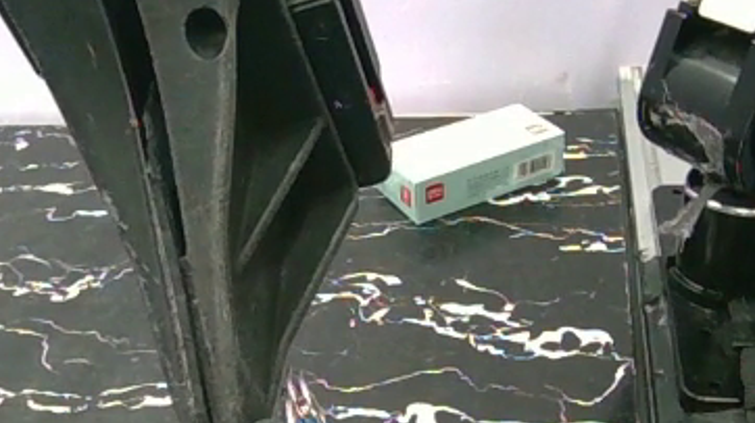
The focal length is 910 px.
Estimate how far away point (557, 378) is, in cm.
45.1
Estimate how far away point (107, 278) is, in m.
0.573
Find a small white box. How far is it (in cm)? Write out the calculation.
Location: (493, 151)
Opposite edges: (382, 191), (562, 131)
Size in pixels = sqrt((562 - 382)^2 + (191 - 131)^2) = 190 px
Actual size ≈ 12.3 cm
Depth = focal length * actual size / size in pixels = 910 * 12.3 / 190 = 58.9 cm
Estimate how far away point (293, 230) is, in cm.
20.9
